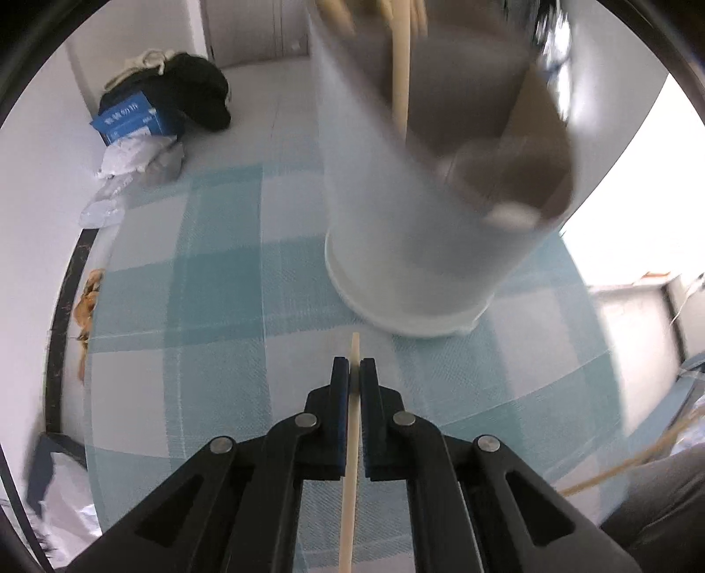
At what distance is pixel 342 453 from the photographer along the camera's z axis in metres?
0.069

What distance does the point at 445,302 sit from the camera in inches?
5.02

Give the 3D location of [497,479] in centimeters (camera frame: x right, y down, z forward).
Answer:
(3.7, 4.5, 5.0)

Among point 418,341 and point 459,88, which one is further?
point 418,341

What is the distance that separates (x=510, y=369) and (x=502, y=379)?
0.41 inches

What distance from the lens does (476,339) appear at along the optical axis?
0.166 meters

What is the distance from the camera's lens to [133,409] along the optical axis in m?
0.126

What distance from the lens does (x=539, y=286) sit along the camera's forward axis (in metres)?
0.188

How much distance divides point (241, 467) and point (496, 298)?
0.188 metres

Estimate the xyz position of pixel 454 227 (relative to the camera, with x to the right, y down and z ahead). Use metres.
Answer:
(0.033, -0.023, 0.079)

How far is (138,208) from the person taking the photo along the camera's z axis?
7.73 inches

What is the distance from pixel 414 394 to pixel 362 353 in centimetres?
3.9

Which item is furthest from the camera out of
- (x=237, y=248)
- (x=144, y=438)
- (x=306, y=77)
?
(x=306, y=77)

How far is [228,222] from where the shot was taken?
0.637ft

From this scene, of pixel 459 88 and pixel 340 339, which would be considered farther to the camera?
pixel 340 339

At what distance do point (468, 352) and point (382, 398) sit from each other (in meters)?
0.096

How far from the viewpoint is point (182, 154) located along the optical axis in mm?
791

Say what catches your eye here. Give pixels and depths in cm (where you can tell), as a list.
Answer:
- blue-and-white checked cloth [211, 273]: 17.4 cm
- pale chopstick [351, 462]
- blue box [131, 118]
- white utensil holder [396, 229]: 9.0 cm
